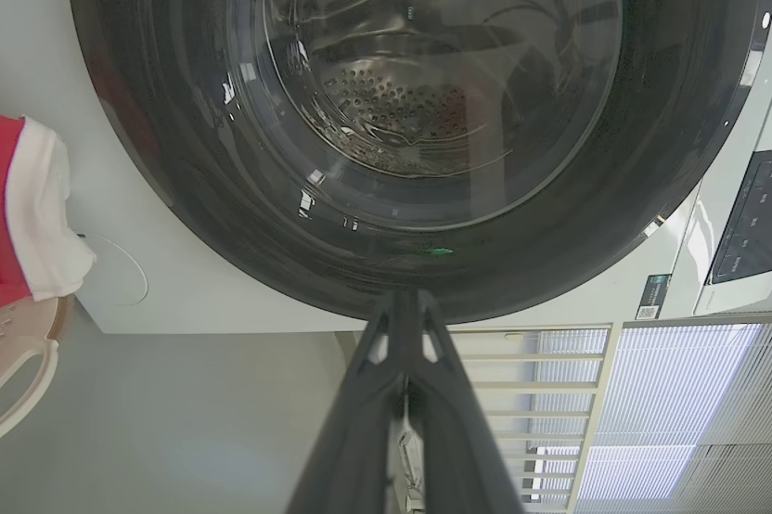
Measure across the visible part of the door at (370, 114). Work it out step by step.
True span ≈ 43.8 cm
Opposite edges: (111, 114), (738, 114)
Apparent span = 738 - 111 = 627 px
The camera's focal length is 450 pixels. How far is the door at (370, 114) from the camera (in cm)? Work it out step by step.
Depth = focal length · true span / apparent span = 450 · 43.8 / 627 = 31.4 cm
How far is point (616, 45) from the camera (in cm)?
30.8
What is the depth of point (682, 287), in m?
0.446
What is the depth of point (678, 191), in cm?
33.5
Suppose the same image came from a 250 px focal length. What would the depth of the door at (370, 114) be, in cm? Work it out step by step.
Depth = focal length · true span / apparent span = 250 · 43.8 / 627 = 17.5 cm
